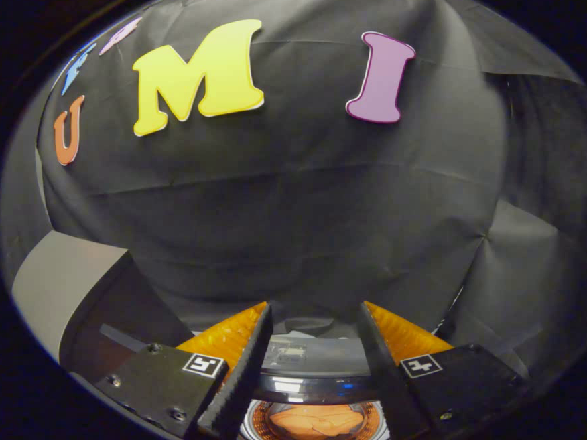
Does the camera see the spot at (306,118) at a greater distance than the black cloth wall at (313,207)?
(a) No
(b) Yes
Answer: (a)
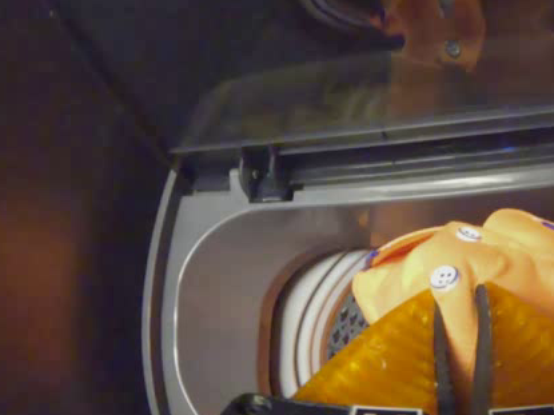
Does the camera see the spot at (515,376) at a greater distance than the spot at (206,60)?
(a) Yes
(b) No
Answer: (b)
